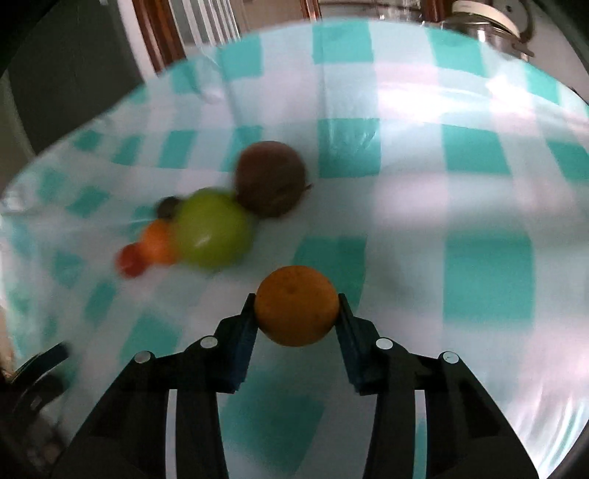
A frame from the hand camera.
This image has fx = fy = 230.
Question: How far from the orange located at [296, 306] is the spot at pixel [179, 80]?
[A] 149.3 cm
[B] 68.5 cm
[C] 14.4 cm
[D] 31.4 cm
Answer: D

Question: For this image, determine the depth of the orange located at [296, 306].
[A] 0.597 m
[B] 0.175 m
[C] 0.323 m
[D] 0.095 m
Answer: D

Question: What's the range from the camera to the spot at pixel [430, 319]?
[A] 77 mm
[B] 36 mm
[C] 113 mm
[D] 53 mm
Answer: C

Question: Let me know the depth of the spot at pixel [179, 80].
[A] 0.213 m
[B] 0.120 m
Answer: A

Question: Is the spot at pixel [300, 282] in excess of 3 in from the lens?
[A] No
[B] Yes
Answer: B

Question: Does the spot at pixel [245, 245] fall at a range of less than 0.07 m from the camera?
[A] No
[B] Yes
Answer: A

